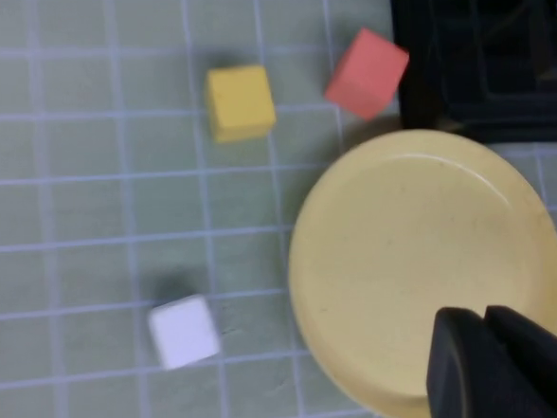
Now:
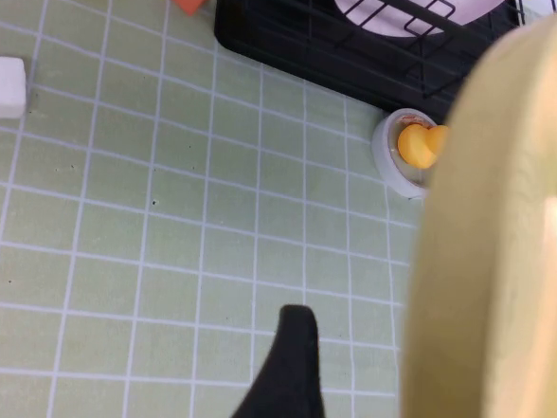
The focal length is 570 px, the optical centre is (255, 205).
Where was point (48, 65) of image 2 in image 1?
[227, 265]
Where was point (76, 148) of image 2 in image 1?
[281, 359]
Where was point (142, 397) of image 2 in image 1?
out of view
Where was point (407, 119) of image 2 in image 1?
out of view
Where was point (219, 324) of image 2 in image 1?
out of view
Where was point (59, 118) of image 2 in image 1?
[254, 328]
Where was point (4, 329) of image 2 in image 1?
out of view
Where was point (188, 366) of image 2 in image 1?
out of view
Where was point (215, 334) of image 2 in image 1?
out of view
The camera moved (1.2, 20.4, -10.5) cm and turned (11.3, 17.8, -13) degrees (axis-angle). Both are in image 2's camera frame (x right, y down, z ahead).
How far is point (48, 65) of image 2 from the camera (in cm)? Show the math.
In image 1: (227, 265)
Lens distortion: small
With the camera's turn undone = (227, 265) rotated by (-11.3, -17.8, 13) degrees = (8, 361)
Shift in y = 361 - 65 = 296 px
Pixels from centre = 361 - 205 = 156 px
Depth = (focal length * move down - pixels from centre * move ahead) / shift = (570 * 20.4 - 156 * (-10.5)) / 296 = (11628 - (-1638)) / 296 = 13266 / 296 = 44.8 cm
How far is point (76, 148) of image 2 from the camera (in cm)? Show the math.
In image 1: (281, 359)
Lens distortion: small
With the camera's turn undone = (281, 359) rotated by (-11.3, -17.8, 13) degrees = (41, 479)
Shift in y = 479 - 148 = 331 px
Pixels from centre = 479 - 205 = 274 px
Depth = (focal length * move down - pixels from centre * move ahead) / shift = (570 * 20.4 - 274 * (-10.5)) / 331 = (11628 - (-2877)) / 331 = 14505 / 331 = 43.8 cm
